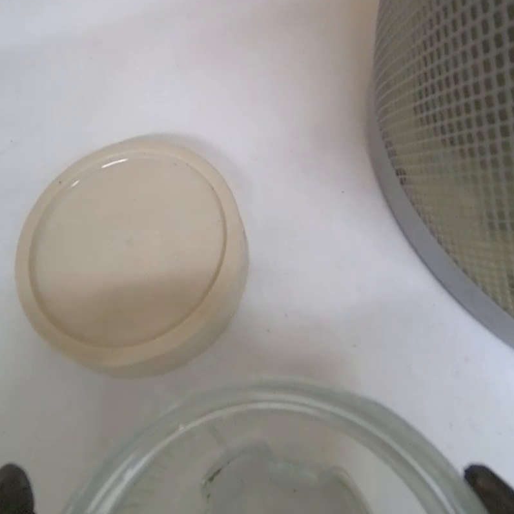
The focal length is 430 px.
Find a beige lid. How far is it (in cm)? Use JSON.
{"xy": [133, 243], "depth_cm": 16.6}
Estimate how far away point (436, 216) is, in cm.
13.5
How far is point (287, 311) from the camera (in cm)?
15.4
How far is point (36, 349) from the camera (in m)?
0.155
